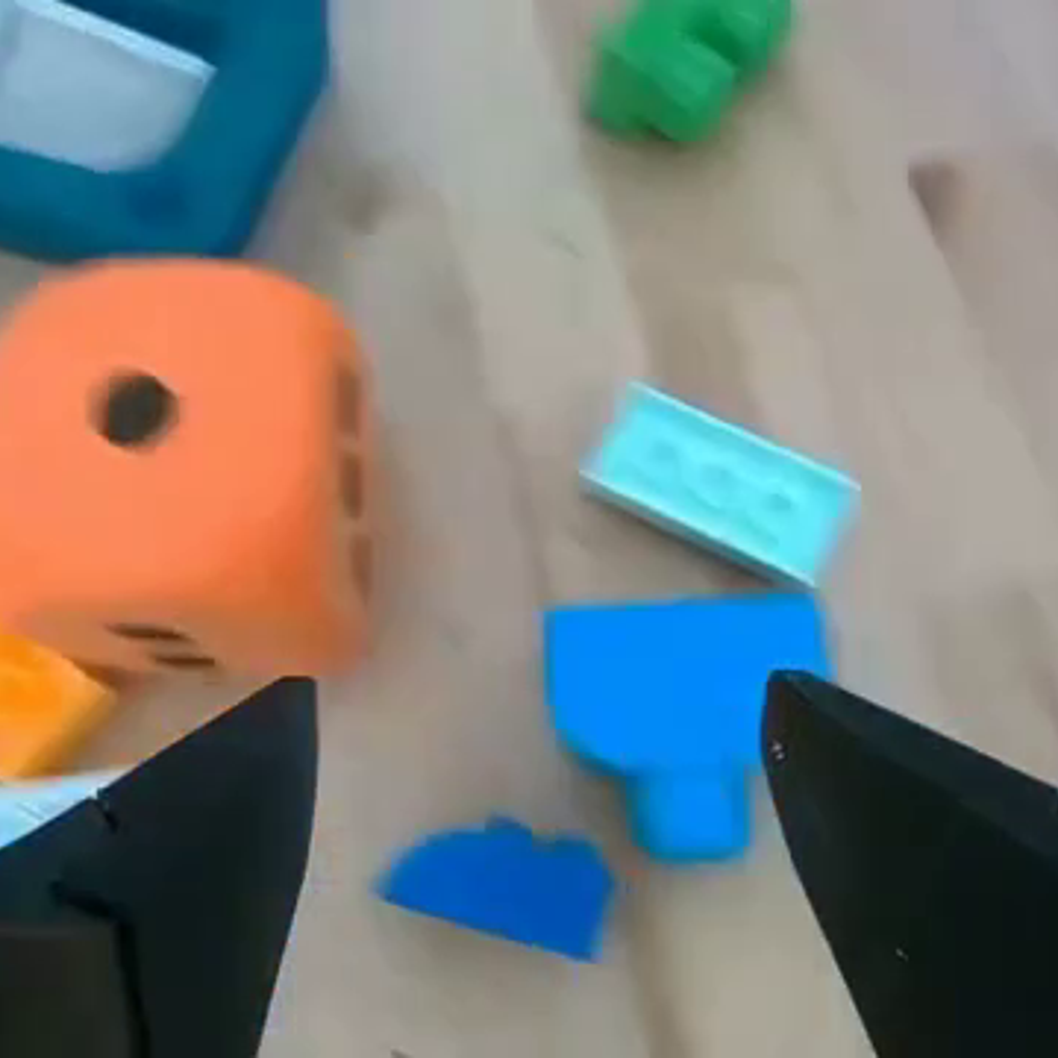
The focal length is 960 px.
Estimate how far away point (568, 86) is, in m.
0.31
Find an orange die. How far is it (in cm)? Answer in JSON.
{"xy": [171, 456], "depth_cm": 19.0}
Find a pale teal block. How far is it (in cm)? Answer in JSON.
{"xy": [724, 489], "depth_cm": 24.9}
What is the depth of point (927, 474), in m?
0.26
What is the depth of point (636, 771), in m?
0.21
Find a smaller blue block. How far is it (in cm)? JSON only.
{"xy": [501, 880], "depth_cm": 20.4}
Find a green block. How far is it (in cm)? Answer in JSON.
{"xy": [686, 60], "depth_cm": 27.8}
